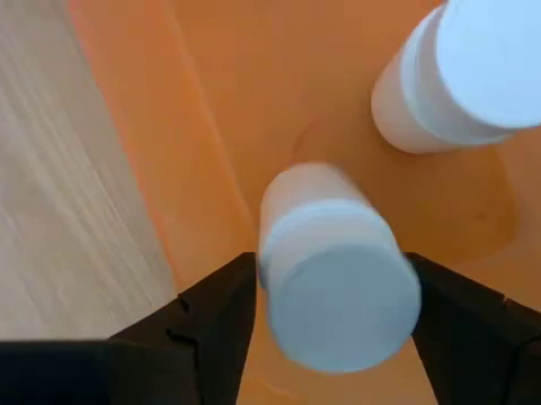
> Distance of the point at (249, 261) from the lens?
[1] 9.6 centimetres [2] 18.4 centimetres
[1] 9.6 centimetres
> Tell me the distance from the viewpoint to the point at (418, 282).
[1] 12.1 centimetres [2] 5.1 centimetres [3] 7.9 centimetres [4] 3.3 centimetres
[3] 7.9 centimetres
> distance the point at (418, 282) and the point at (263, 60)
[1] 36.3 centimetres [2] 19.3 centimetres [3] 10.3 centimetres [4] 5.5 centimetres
[3] 10.3 centimetres
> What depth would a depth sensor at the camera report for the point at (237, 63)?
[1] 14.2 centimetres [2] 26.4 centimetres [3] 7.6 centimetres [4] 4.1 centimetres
[1] 14.2 centimetres
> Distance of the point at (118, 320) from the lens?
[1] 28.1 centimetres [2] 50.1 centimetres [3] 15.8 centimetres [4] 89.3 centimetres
[3] 15.8 centimetres
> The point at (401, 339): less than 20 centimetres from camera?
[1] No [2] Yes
[2] Yes
